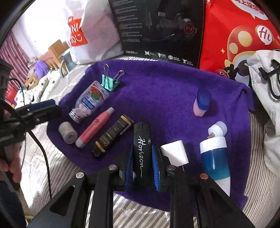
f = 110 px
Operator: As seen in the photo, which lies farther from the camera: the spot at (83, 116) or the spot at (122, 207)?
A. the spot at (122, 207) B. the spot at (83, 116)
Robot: B
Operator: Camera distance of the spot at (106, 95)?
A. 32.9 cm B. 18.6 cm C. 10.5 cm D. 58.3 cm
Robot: B
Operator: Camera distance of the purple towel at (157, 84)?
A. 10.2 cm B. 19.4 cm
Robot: B
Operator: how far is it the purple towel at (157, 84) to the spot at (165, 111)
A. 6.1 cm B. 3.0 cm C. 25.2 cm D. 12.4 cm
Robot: A
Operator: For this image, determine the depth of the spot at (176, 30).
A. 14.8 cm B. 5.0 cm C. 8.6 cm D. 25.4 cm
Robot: A
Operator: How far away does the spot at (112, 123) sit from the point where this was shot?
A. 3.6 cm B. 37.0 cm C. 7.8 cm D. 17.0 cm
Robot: D
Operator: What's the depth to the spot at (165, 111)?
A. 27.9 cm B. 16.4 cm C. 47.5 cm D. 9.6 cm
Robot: B
